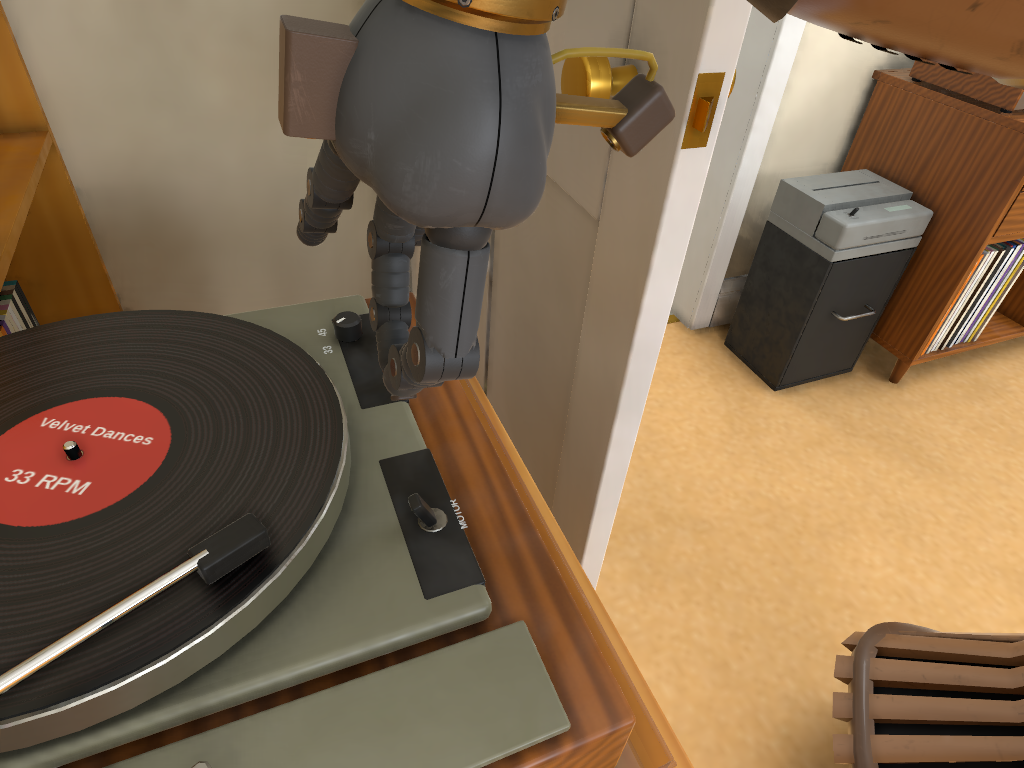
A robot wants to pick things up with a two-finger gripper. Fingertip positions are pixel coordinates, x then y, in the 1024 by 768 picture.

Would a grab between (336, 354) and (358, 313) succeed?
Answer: Yes

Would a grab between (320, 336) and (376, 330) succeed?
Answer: Yes

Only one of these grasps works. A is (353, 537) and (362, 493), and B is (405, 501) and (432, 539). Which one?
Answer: B

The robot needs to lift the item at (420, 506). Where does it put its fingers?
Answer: [[420, 543], [427, 499]]

